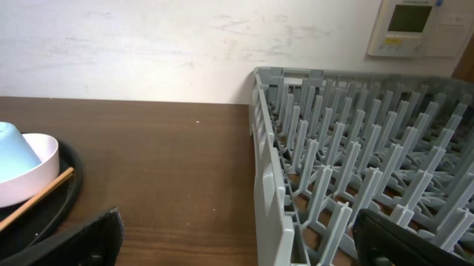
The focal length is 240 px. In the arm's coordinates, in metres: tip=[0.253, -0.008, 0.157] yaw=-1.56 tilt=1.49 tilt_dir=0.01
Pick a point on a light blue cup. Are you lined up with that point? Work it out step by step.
Light blue cup: at (20, 159)
Going straight down, the gripper lands: below the image
Error right in the image ≈ -0.272 m
Error up in the image ≈ 0.180 m
Image right, in the arm's axes = (cos(yaw), sin(yaw)) = (cos(-1.56), sin(-1.56)) = (0.011, -1.000)
Image up, in the arm's axes = (-sin(yaw), cos(yaw)) = (1.000, 0.011)
Move = error right × image right + error up × image up = -0.272 × (0.011, -1.000) + 0.180 × (1.000, 0.011) = (0.177, 0.274) m
Goal = tip + move = (0.253, -0.008) + (0.177, 0.274) = (0.430, 0.266) m
Length of the move = √(0.177² + 0.274²) = 0.326 m
Lined up (within 0.02 m)? 0.326 ≥ 0.02, so no
